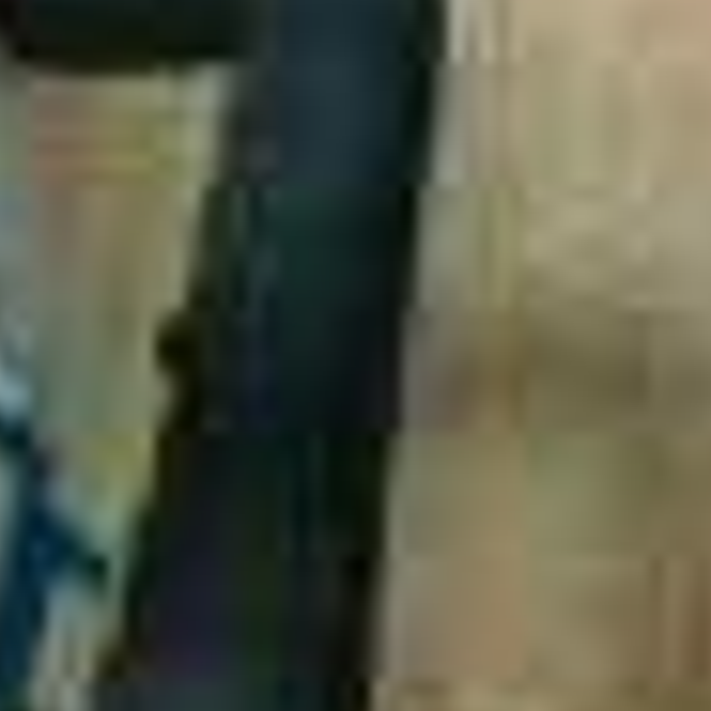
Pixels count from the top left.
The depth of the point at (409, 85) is 23 centimetres.
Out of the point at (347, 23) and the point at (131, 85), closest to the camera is the point at (347, 23).
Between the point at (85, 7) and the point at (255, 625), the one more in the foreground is the point at (255, 625).
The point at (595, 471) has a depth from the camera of 35 centimetres.
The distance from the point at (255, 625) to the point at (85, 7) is 13 centimetres.
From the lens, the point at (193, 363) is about 21 centimetres away.
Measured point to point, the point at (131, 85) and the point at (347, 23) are 10 centimetres apart.
